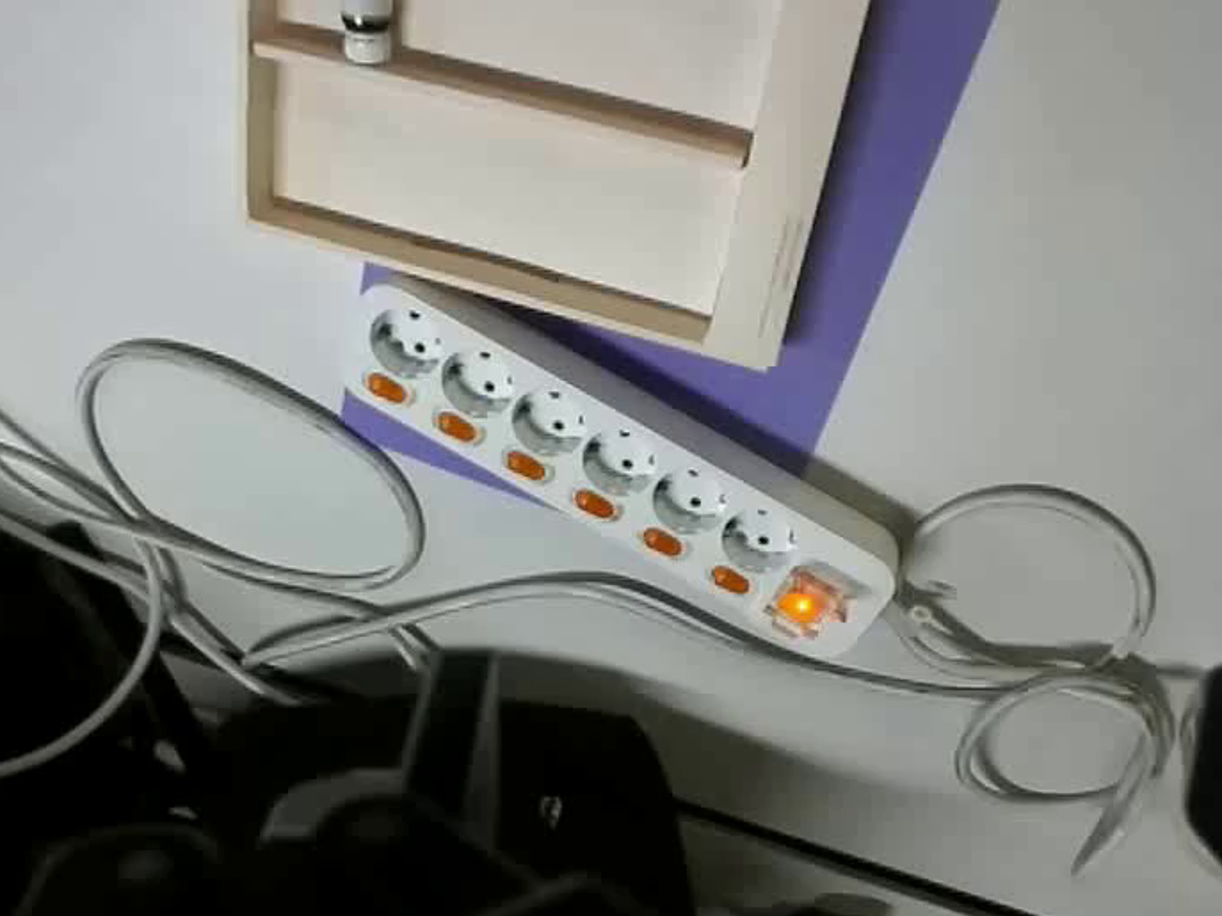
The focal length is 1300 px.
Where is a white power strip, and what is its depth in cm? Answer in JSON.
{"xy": [771, 554], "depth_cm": 70.1}
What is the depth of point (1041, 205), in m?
0.59
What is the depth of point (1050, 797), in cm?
77.5
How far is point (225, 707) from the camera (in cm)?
90.3
